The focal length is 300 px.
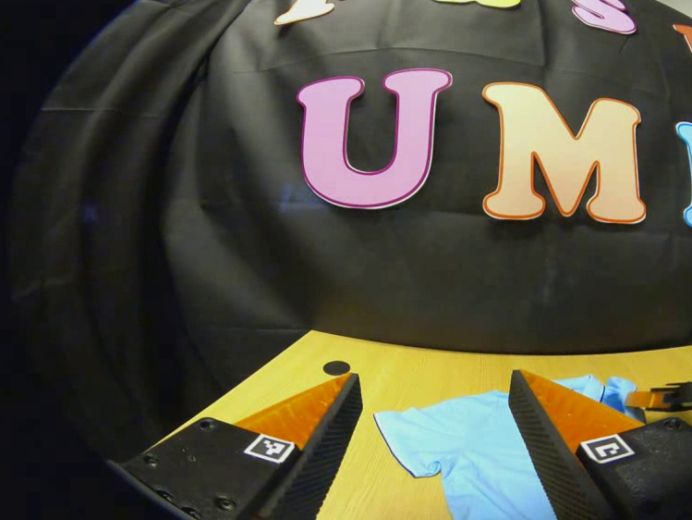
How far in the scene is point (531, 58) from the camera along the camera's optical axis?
374 mm

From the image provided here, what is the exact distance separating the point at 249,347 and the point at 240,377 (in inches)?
5.83

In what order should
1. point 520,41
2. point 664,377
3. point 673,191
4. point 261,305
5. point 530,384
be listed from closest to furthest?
point 530,384 → point 664,377 → point 673,191 → point 520,41 → point 261,305

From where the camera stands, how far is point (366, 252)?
1.817 feet

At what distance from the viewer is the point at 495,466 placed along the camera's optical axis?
0.229 metres

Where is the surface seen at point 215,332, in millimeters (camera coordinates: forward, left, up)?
(759, 382, -223)

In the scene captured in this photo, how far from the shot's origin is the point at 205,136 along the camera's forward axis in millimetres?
662

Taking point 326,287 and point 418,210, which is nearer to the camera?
point 418,210

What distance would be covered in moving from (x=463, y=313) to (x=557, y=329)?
196mm

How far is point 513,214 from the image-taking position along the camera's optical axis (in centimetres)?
42.7

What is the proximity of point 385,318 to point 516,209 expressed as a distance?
345mm

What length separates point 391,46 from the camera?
1.556 feet

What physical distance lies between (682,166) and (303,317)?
922 millimetres

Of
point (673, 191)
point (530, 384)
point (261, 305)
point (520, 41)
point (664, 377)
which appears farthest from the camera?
point (261, 305)

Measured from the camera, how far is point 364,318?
0.600 meters

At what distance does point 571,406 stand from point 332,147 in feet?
1.855

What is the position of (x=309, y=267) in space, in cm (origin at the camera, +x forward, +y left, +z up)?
(61.5, 7.6, -1.8)

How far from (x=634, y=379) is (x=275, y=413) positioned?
58.1 cm

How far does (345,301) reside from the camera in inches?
23.79

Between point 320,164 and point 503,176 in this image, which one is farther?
point 320,164

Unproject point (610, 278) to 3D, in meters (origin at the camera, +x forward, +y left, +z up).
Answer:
(0.378, -0.472, -0.045)

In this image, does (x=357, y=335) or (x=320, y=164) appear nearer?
(x=320, y=164)

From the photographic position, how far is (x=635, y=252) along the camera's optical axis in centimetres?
34.4
